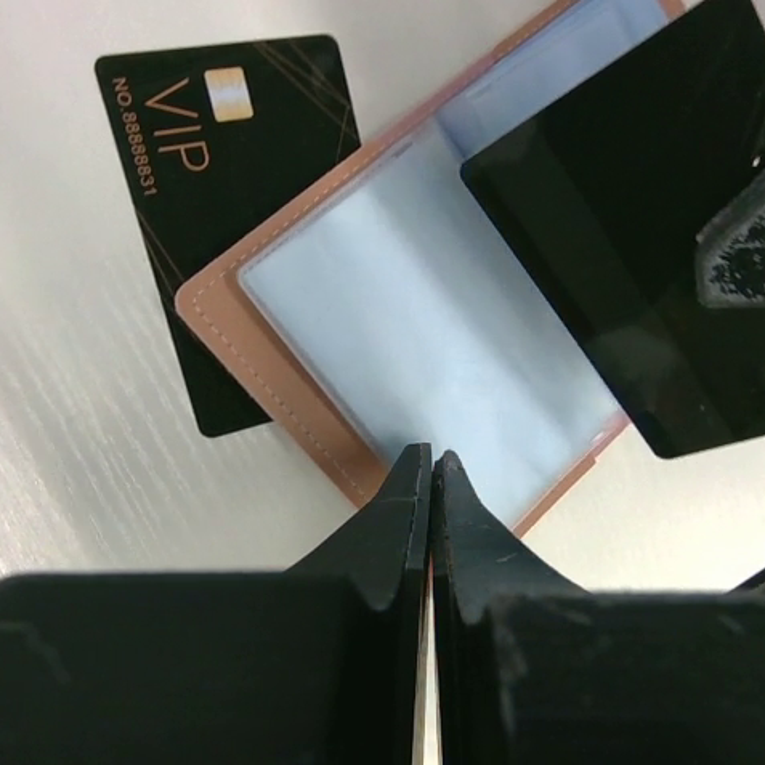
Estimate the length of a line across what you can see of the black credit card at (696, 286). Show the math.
Actual size ~ 8.2 cm
Edges: (598, 72), (764, 434)
Size in pixels = sqrt((764 - 598)**2 + (434 - 72)**2) = 398 px
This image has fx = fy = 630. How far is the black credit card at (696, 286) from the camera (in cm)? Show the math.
Distance = focal length * actual size / size in pixels = 630 * 8.2 / 398 = 13.0 cm
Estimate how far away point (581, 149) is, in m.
0.119
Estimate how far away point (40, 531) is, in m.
0.135
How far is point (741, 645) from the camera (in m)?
0.031
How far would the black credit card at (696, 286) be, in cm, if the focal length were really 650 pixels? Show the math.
Distance = focal length * actual size / size in pixels = 650 * 8.2 / 398 = 13.4 cm
